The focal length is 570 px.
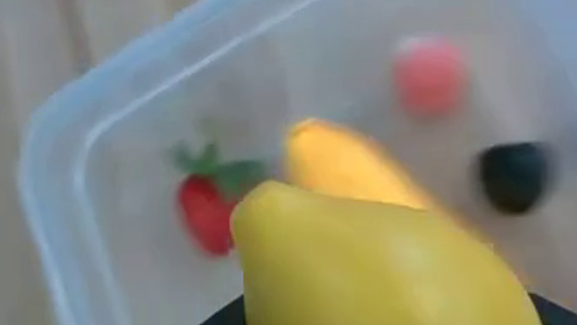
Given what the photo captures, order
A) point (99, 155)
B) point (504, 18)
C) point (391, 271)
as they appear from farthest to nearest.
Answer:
point (99, 155) > point (504, 18) > point (391, 271)

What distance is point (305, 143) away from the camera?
18.8cm

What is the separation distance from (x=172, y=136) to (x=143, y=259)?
0.055 meters

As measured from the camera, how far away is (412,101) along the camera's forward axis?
20.6 centimetres

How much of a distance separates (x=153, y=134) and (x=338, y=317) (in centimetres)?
20.0

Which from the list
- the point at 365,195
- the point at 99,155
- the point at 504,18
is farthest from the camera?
the point at 99,155

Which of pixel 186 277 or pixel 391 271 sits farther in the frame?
pixel 186 277

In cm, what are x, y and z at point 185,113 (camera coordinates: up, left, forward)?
(2.0, 4.4, 25.5)

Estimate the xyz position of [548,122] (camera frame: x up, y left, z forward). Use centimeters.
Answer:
(1.5, -9.4, 19.7)

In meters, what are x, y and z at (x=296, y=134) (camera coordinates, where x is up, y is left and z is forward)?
(0.009, -0.003, 0.190)

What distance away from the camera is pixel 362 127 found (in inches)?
8.79

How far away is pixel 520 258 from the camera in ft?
0.635

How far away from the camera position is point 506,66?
20.6cm

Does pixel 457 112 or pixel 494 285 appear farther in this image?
pixel 457 112

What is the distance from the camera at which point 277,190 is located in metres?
0.091

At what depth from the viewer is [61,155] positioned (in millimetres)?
278

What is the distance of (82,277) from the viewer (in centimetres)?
26.4

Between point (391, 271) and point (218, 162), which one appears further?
point (218, 162)

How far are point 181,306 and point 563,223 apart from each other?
0.515 ft

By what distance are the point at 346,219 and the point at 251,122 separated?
164mm

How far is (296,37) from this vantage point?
240mm

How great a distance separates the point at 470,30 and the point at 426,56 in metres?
0.019

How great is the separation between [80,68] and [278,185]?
0.216 meters
